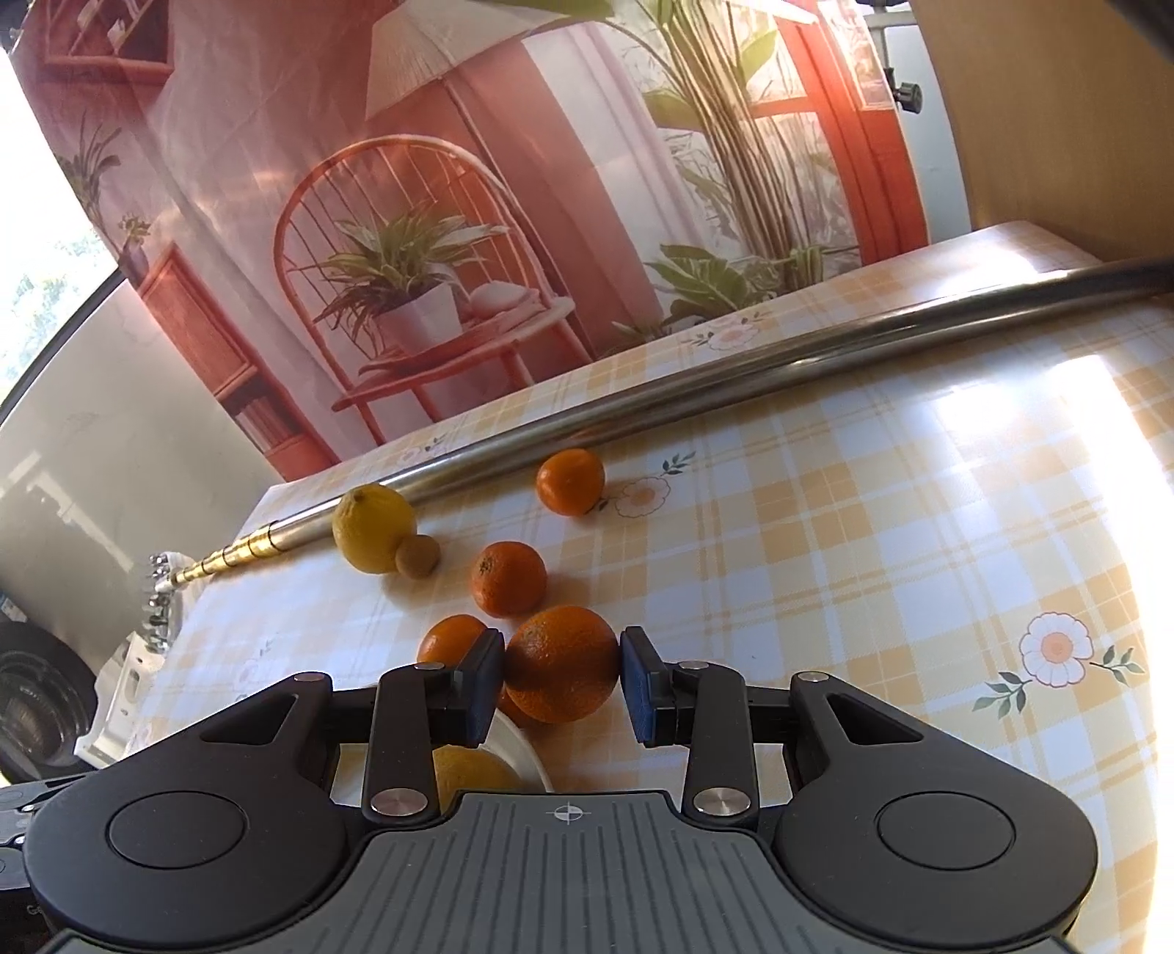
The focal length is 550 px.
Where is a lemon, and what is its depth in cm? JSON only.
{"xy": [373, 518], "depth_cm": 32.6}
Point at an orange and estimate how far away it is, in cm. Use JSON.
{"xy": [564, 654], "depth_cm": 12.9}
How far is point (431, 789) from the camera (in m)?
0.060
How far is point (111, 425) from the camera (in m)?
0.995
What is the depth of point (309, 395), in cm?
89.6
